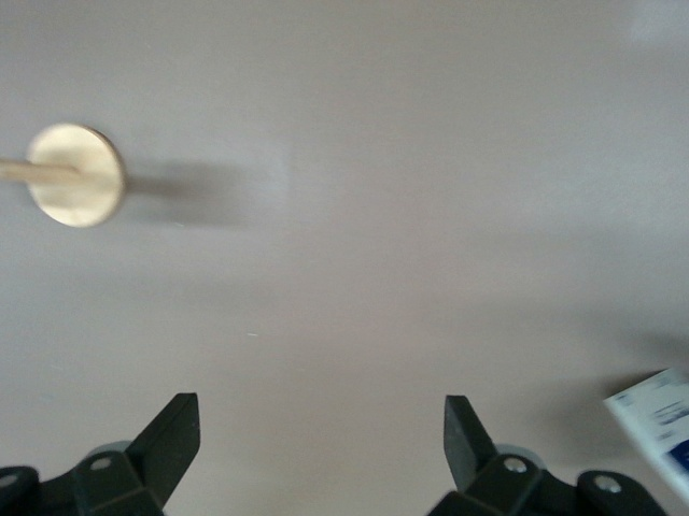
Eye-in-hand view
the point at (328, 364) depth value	519 millimetres
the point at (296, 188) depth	493 millimetres
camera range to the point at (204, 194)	508 millimetres
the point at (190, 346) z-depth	540 millimetres
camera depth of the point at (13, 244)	550 millimetres
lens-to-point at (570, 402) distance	489 millimetres
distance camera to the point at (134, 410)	564 millimetres
